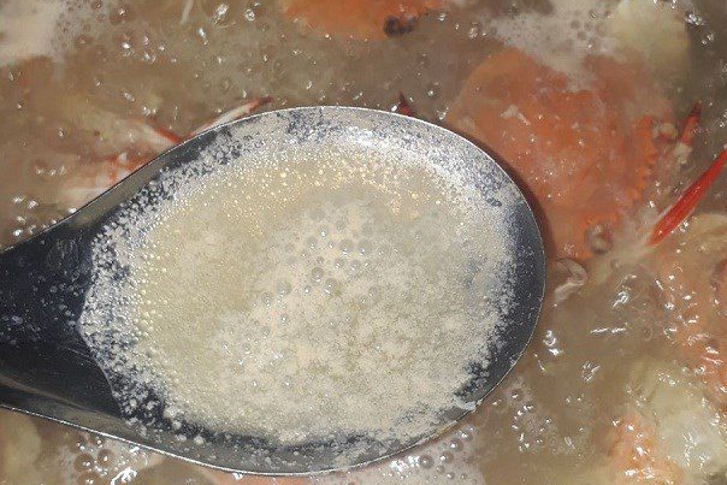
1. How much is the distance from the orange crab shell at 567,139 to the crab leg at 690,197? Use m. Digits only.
0.036
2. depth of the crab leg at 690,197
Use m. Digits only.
0.380
